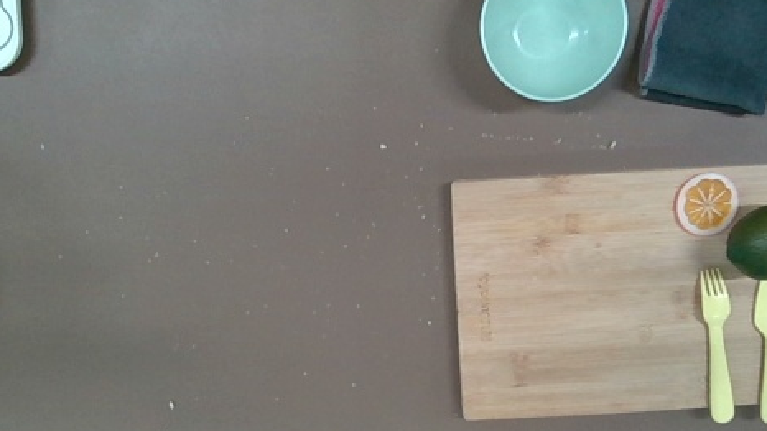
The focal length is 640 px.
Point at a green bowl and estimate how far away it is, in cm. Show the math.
Location: (555, 7)
Endpoints: (481, 24), (626, 24)
Apparent size = 626 - 481 = 145 px
Actual size: about 11.7 cm
Depth = focal length * actual size / apparent size = 640 * 11.7 / 145 = 51.6 cm
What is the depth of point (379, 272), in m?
0.61
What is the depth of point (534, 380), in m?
0.62
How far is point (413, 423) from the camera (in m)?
0.64
